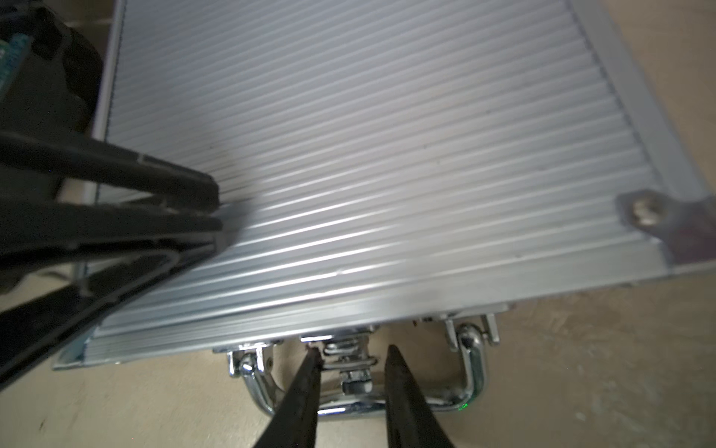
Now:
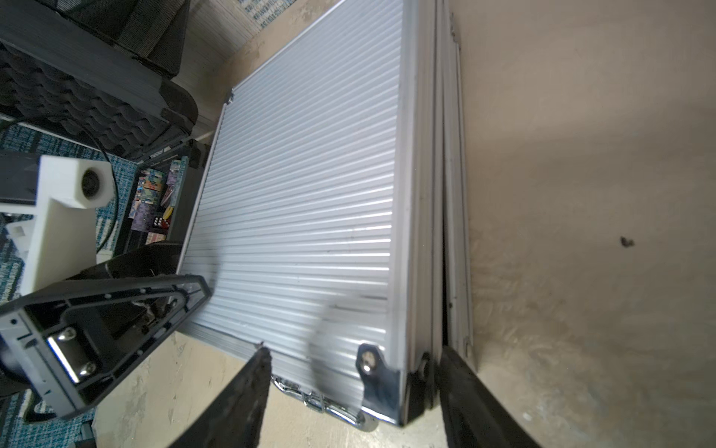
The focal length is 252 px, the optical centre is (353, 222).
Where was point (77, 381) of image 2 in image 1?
out of view
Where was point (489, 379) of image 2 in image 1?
[537, 378]
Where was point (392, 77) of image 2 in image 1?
out of view
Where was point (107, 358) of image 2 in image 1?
moved
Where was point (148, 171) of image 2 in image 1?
out of view
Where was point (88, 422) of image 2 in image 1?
out of view
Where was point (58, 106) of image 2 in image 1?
out of view
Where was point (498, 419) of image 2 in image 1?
on the gripper
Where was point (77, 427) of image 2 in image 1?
out of view
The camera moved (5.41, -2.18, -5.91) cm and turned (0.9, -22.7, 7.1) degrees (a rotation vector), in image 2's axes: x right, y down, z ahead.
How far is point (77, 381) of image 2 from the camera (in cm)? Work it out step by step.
In image 1: out of view, so can't triangulate
Estimated depth ~ 13.3 cm
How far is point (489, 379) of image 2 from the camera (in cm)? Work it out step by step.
In image 1: (537, 378)
Lens distortion: small, but non-square pixels can throw off triangulation
Estimated depth ~ 12.6 cm
